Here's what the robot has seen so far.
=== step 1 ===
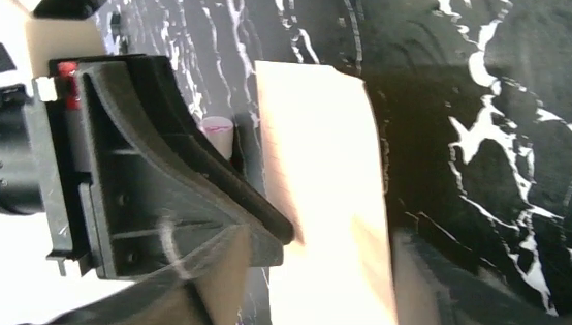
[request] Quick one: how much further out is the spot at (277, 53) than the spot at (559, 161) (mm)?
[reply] 119 mm
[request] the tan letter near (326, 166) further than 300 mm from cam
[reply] No
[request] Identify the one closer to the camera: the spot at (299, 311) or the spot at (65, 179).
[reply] The spot at (65, 179)
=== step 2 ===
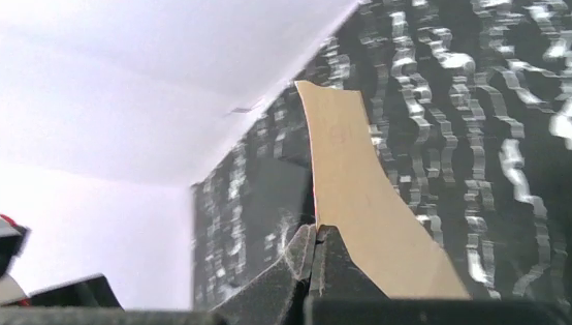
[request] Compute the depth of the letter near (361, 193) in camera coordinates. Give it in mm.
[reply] 178 mm
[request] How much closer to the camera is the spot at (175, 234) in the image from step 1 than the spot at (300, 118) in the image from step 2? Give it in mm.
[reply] 443 mm
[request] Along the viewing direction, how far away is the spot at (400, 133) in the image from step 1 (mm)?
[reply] 156 mm
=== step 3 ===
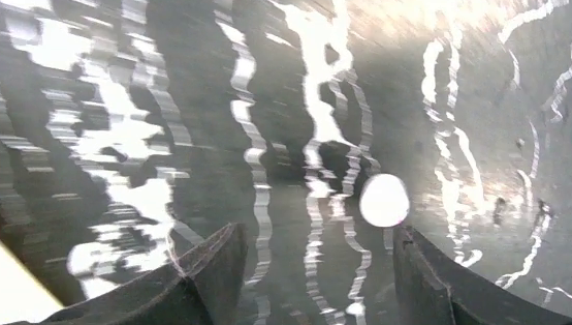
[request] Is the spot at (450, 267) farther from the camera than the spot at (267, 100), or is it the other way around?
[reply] The spot at (267, 100)
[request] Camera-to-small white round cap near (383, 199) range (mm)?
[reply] 199 mm
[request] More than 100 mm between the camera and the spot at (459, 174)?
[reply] Yes
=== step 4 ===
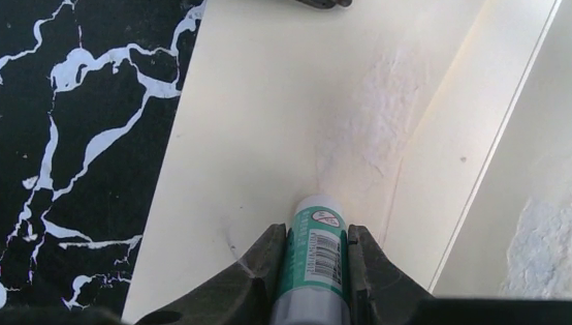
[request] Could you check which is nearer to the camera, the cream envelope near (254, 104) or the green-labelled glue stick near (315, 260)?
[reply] The green-labelled glue stick
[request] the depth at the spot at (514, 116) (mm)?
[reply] 141 mm
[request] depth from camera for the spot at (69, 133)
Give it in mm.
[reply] 183 mm
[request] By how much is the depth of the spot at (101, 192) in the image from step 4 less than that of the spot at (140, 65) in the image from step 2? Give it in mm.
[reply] 545 mm
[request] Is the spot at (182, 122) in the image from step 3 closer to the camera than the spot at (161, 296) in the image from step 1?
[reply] No
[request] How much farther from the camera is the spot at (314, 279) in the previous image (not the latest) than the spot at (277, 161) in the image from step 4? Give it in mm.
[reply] 72 mm
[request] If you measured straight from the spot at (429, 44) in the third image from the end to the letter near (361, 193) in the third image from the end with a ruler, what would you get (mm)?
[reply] 313 mm
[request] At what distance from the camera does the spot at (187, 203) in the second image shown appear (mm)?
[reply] 1129 mm
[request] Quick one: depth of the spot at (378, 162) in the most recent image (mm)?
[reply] 154 mm
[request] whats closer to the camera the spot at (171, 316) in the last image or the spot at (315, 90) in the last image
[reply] The spot at (171, 316) in the last image
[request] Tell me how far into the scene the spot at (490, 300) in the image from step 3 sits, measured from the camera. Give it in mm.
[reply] 76 mm
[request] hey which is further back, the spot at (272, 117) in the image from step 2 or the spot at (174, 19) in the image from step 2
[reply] The spot at (272, 117) in the image from step 2
